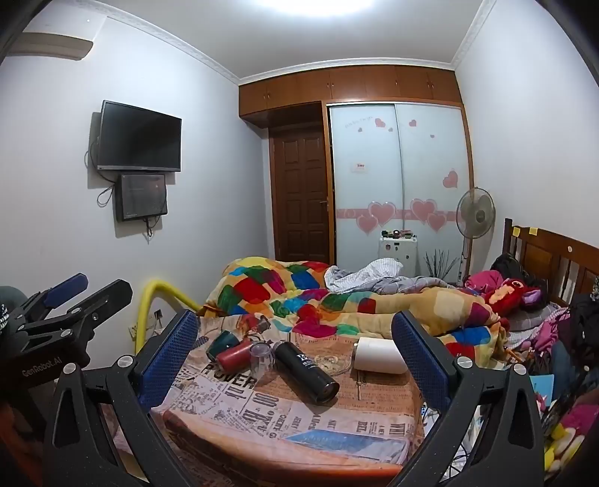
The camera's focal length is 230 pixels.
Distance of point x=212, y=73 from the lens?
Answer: 1.823 m
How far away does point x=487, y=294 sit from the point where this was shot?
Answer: 0.924 m
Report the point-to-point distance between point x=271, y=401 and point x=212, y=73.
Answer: 2.706 m
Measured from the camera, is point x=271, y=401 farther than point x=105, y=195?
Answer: no
